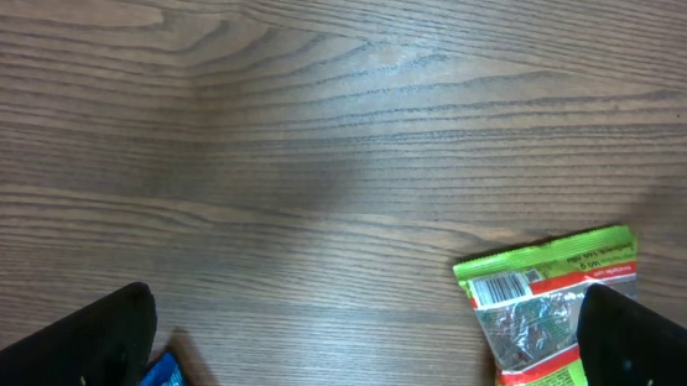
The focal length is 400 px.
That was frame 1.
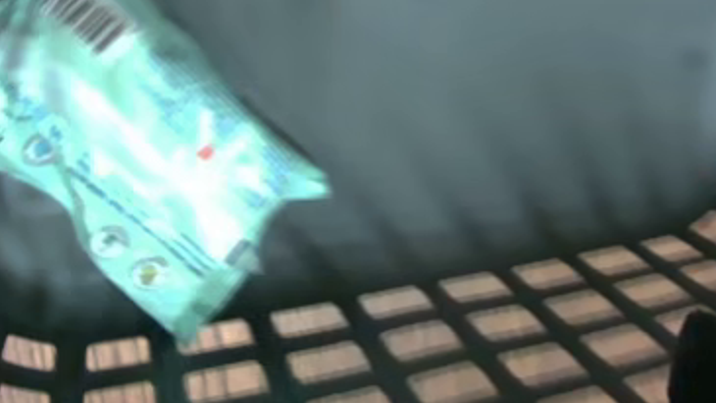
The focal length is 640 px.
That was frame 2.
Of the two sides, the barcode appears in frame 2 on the left.
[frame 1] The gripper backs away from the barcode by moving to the left.
